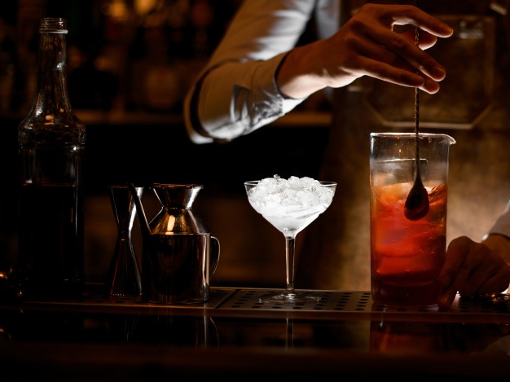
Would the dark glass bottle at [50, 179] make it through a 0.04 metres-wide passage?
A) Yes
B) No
B) No

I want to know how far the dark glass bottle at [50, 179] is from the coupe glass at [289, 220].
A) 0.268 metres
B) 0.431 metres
A) 0.268 metres

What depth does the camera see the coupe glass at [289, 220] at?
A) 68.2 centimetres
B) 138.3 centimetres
B) 138.3 centimetres

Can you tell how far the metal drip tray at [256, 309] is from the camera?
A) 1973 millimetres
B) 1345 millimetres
B) 1345 millimetres

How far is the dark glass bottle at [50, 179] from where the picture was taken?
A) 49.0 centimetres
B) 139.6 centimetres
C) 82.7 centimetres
B) 139.6 centimetres

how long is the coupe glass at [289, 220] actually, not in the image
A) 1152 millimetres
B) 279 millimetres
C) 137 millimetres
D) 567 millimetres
C) 137 millimetres

